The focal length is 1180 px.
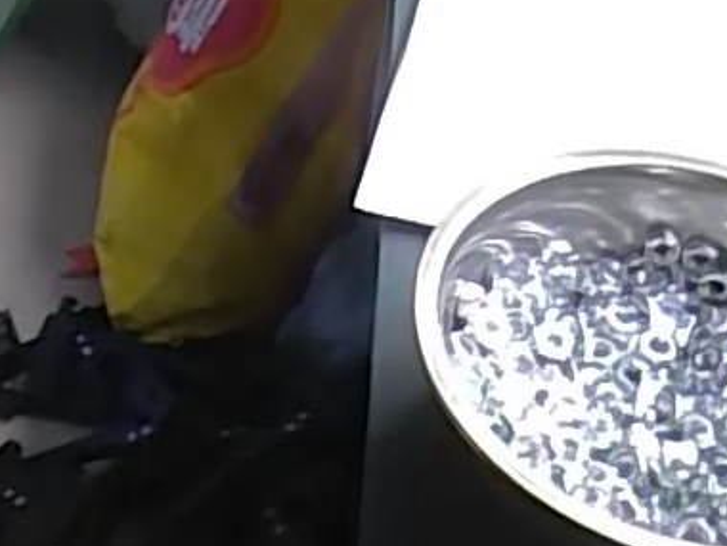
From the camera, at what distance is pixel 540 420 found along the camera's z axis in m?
0.42

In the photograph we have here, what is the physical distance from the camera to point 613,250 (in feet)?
1.63

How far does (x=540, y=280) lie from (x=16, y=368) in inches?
29.77

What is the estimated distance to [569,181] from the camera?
48.3 cm

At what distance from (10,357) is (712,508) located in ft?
2.75

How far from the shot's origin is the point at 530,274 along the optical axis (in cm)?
47.2

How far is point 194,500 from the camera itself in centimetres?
99.2

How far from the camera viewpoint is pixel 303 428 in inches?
38.21

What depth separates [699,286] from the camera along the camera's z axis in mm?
483

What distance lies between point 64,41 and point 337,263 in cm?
52.7

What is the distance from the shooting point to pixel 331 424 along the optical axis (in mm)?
961

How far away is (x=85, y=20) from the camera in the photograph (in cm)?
140.0

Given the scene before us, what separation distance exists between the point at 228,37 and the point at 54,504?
16.74 inches

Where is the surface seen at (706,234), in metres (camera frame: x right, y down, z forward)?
(0.139, -0.015, 0.481)

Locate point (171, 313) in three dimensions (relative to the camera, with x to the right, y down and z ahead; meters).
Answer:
(-0.180, 0.039, 1.091)

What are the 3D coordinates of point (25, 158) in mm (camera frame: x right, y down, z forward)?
(-376, -125, 1309)
